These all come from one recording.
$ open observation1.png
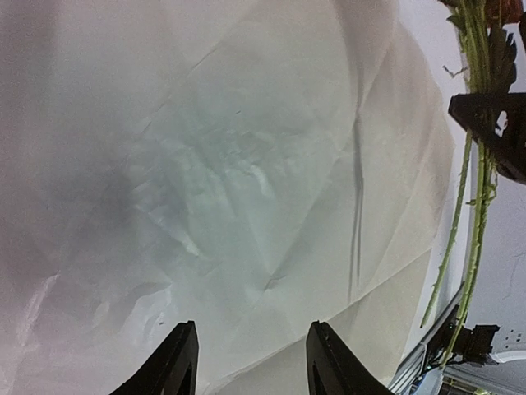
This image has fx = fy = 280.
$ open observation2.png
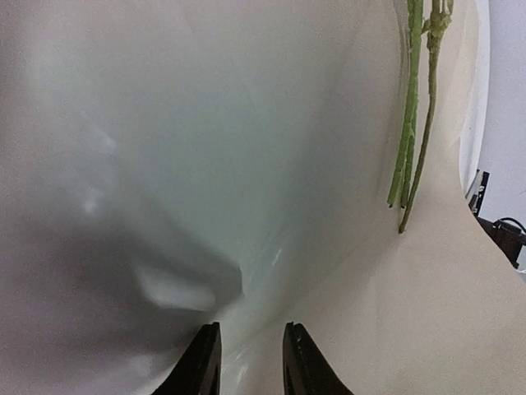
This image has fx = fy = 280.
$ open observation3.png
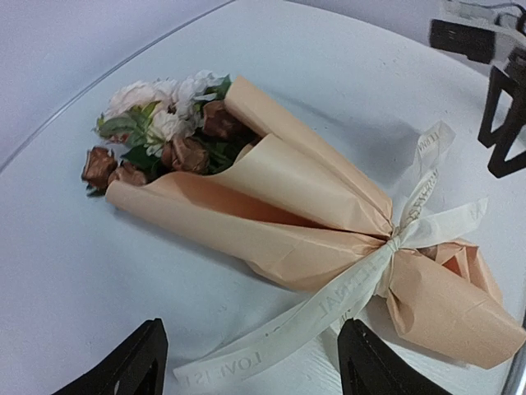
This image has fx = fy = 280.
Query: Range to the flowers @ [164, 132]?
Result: The scene depth at the flowers @ [164, 132] is 26.8 centimeters.
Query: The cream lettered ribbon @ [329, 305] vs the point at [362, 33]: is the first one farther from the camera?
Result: no
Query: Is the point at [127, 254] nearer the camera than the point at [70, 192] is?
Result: yes
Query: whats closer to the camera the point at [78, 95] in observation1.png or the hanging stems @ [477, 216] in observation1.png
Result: Between the point at [78, 95] in observation1.png and the hanging stems @ [477, 216] in observation1.png, the one more in the foreground is the point at [78, 95] in observation1.png.
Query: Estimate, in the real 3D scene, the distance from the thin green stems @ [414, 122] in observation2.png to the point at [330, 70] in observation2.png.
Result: A straight line from the thin green stems @ [414, 122] in observation2.png to the point at [330, 70] in observation2.png would be 10.2 centimeters long.
